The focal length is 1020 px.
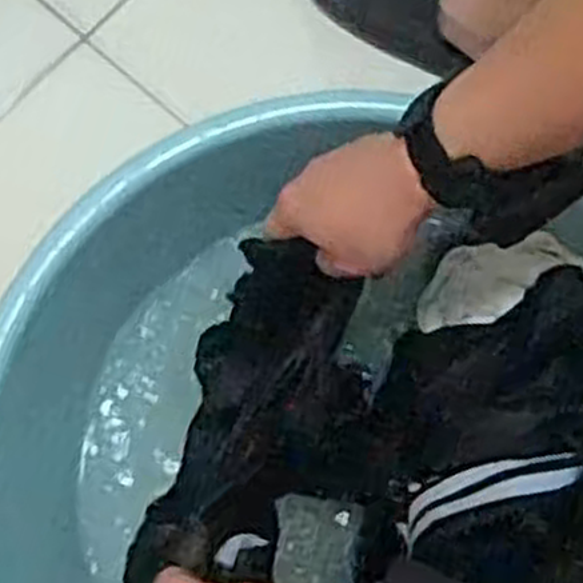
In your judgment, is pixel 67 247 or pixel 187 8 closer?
pixel 67 247

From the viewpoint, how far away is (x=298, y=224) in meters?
0.571

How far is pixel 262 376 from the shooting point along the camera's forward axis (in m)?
0.727

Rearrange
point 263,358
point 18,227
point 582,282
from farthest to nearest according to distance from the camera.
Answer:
point 18,227 > point 263,358 > point 582,282

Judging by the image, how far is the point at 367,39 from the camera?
33.15 inches

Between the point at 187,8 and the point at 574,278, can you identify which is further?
the point at 187,8

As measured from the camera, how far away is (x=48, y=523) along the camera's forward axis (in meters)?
0.730

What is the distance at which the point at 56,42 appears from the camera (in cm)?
85.8

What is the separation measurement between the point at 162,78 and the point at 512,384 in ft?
1.341

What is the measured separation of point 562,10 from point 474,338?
0.971ft

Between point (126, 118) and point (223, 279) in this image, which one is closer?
point (223, 279)

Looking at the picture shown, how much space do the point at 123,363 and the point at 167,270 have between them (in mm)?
74

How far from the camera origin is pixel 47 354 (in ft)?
2.492

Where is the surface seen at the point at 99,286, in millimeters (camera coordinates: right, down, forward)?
(-139, -5, 768)

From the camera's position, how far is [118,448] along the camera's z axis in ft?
2.479

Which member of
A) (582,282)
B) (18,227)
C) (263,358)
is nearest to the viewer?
(582,282)

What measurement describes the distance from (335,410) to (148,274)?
17.2 cm

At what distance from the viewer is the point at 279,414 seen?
0.722 meters

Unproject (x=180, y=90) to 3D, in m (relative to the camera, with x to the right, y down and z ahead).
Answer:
(-0.092, -0.168, 0.853)

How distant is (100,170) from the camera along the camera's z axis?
33.59 inches

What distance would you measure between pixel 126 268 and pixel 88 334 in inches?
2.10

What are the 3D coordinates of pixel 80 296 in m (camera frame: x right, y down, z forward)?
(-0.151, 0.002, 0.766)

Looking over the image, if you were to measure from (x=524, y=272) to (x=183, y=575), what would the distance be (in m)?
0.303
